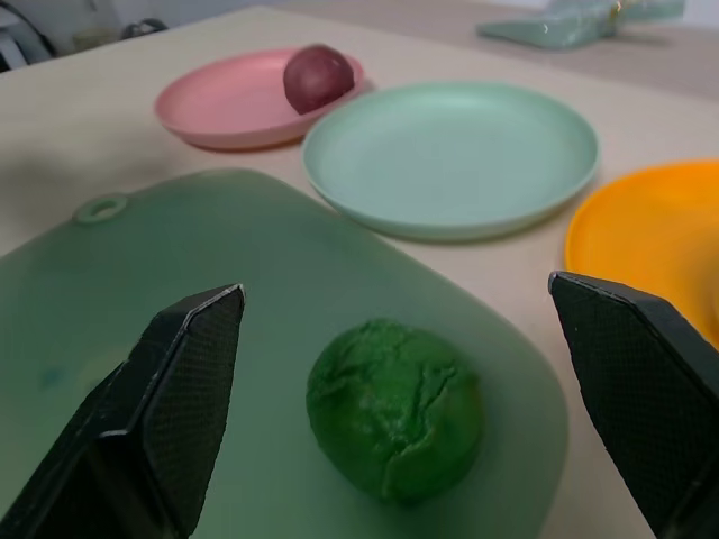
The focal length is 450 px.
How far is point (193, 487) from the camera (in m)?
0.07
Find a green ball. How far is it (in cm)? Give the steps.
Pixel: (396, 401)
Opposite edges: (330, 343), (463, 475)
Span in pixels = √((463 - 330)² + (475 - 343)²) = 187 px
Real span ≈ 5.6 cm
Depth = focal length · real span / span in pixels = 450 · 5.6 / 187 = 13.5 cm
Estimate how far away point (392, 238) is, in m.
0.26
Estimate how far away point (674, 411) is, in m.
0.06
